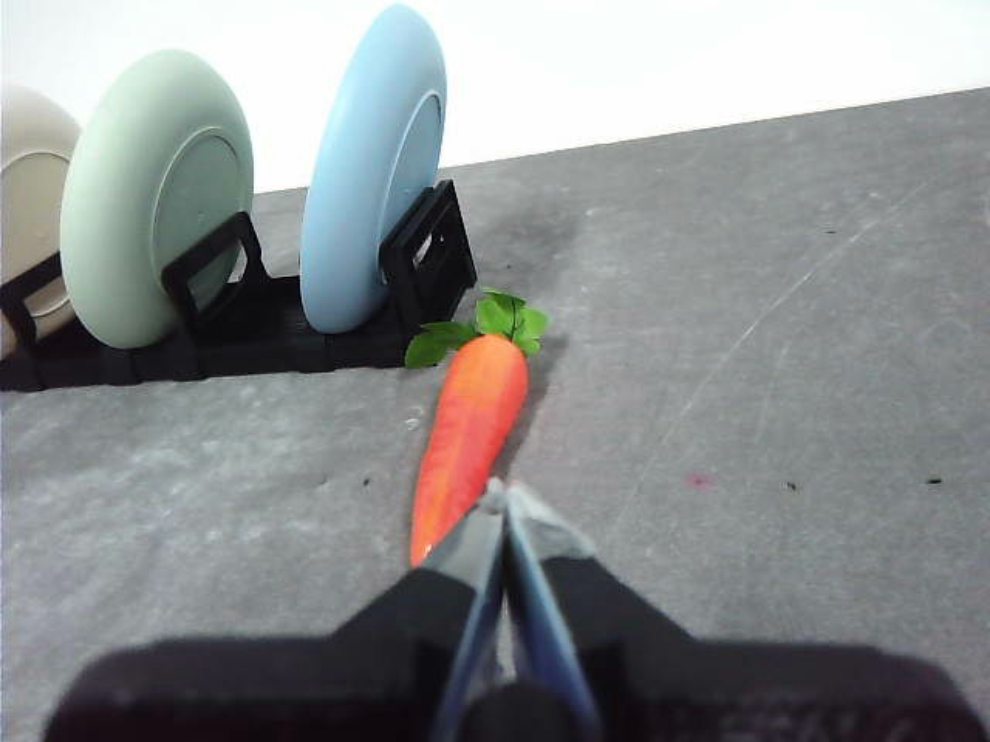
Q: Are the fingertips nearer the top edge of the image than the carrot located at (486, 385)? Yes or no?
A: No.
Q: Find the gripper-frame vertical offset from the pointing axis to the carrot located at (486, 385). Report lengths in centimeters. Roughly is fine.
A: It's 6 cm down in the gripper's frame.
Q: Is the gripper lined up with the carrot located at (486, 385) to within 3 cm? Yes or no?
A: no
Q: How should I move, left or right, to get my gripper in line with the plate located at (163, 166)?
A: Hmm, left.
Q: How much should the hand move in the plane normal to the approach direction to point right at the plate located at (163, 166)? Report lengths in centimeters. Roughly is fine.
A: Move 19 cm left and 4 cm up.
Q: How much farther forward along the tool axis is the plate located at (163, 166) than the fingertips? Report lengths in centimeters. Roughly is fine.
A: About 30 cm.
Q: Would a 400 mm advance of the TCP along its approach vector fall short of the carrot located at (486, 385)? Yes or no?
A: no
